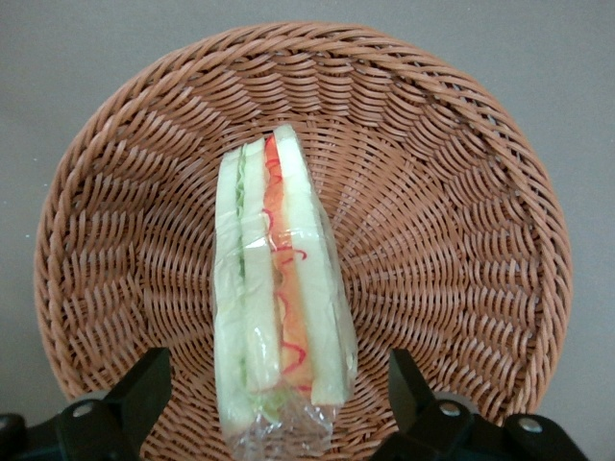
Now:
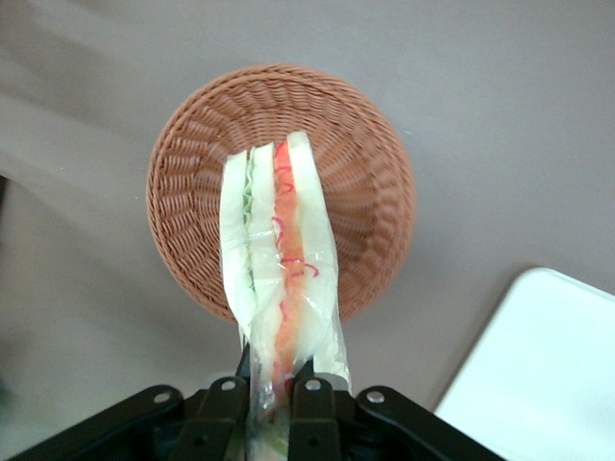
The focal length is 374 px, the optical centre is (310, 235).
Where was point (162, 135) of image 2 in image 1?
[87, 132]
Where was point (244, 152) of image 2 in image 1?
moved
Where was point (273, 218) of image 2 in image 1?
moved
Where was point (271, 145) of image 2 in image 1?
moved
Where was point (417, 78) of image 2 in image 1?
[563, 105]
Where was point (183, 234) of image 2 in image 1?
[105, 322]
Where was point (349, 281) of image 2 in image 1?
hidden
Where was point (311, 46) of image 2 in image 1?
[394, 19]
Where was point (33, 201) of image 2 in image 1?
out of view
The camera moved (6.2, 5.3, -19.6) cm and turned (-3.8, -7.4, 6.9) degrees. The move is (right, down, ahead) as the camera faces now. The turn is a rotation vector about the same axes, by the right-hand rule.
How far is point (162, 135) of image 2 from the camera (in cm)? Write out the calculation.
Same point in image 1: (87, 132)
Lens distortion: small
With the camera's turn undone = (87, 132) rotated by (3.8, 7.4, -6.9) degrees = (133, 136)
Shift in x = 133 - 162 = -29 px
Pixels from centre = 133 - 310 = -177 px
Depth = (focal length * move right - pixels from centre * move ahead) / shift = (374 * 6.2 - (-177) * (-19.6)) / (-29) = (2318.8 - 3469.2) / (-29) = -1150.4 / (-29) = 39.7 cm
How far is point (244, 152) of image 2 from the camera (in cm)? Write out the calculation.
Same point in image 1: it moved, so can't triangulate
Estimated depth: about 19.4 cm
